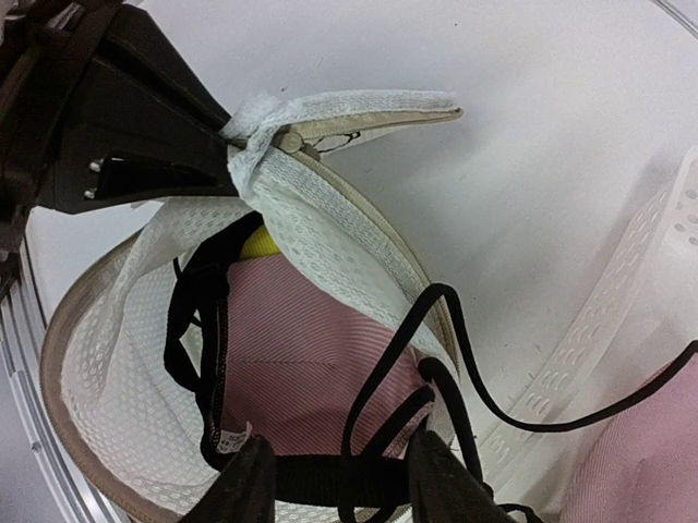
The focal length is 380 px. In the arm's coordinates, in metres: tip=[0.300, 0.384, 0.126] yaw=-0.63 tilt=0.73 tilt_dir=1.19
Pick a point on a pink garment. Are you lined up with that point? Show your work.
Pink garment: at (636, 476)
Spot straight below the gripper: (390, 398)
Error right in the picture ~ 0.149 m
Error up in the picture ~ -0.060 m
Picture right, in the arm's axes = (cos(yaw), sin(yaw)) = (cos(-0.63), sin(-0.63)) = (0.808, -0.589)
Picture up, in the arm's axes = (-sin(yaw), cos(yaw)) = (0.589, 0.808)
Move = error right * picture right + error up * picture up = 0.149 * (0.808, -0.589) + (-0.060) * (0.589, 0.808) = (0.085, -0.136) m
Goal = tip + move = (0.300, 0.384) + (0.085, -0.136) = (0.385, 0.248) m
Distance to move = sqrt(0.085**2 + (-0.136)**2) = 0.160 m
Lined up (within 0.02 m)? 0.160 >= 0.02, so no
